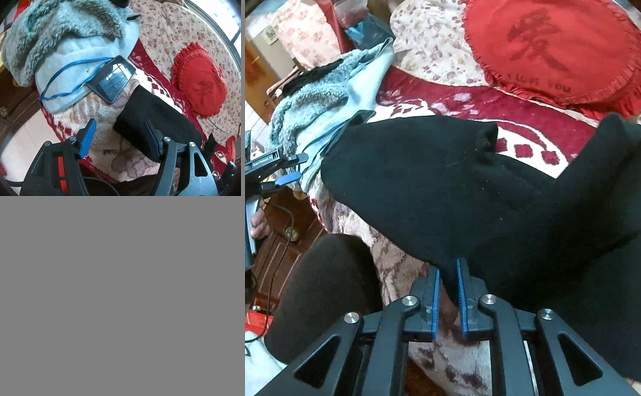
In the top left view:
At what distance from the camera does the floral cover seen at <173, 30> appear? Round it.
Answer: Its depth is about 40 centimetres.
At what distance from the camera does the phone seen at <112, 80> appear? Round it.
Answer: Its depth is about 22 centimetres.
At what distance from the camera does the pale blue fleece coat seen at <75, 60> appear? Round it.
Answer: Its depth is about 16 centimetres.
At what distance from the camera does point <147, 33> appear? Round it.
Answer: Its depth is about 45 centimetres.
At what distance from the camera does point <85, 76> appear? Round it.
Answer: Its depth is about 19 centimetres.
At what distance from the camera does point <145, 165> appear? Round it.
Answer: Its depth is about 16 centimetres.
